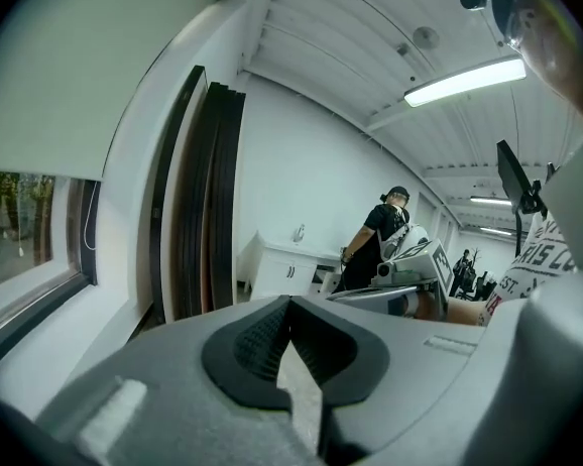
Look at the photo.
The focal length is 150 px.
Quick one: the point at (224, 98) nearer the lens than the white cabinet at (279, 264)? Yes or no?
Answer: Yes.
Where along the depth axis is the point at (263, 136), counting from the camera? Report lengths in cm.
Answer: Roughly 169.2 cm from the viewpoint.
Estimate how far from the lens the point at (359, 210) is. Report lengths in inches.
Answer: Roughly 92.5 in from the viewpoint.
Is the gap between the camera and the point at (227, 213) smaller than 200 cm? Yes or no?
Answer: Yes.
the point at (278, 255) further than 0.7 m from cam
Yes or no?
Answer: Yes.
